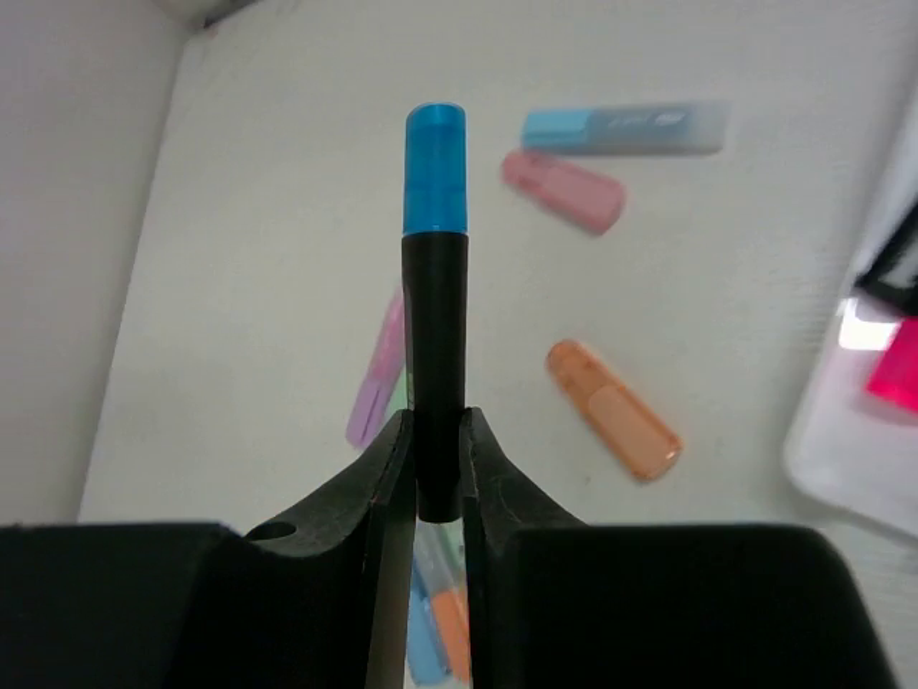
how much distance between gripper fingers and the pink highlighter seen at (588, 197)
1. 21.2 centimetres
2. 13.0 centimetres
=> 1
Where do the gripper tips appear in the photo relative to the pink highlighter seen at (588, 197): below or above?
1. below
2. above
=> 1
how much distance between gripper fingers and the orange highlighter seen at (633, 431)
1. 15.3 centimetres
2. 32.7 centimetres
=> 1
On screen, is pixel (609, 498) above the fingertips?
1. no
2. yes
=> 1
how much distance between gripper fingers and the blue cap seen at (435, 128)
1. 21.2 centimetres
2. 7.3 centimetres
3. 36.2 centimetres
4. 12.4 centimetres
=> 2
